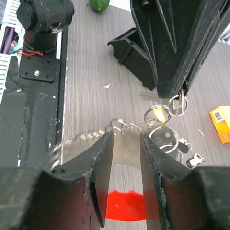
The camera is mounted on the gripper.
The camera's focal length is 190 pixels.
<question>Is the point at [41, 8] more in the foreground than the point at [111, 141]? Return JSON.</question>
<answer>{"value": false}</answer>
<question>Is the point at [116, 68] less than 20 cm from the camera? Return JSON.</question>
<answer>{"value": false}</answer>
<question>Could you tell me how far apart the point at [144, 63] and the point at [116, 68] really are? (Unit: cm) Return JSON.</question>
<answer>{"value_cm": 8.2}</answer>
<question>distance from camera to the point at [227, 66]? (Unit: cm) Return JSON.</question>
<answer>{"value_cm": 71.0}</answer>
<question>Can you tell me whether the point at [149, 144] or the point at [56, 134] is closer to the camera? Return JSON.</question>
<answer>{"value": "point at [149, 144]"}</answer>
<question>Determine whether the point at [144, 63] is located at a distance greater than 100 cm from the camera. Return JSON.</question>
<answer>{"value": false}</answer>
